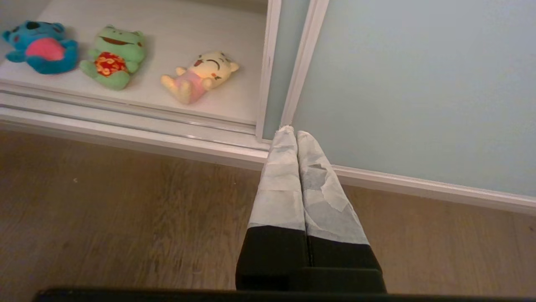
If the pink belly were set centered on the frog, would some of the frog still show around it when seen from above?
yes
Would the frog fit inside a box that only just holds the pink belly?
no
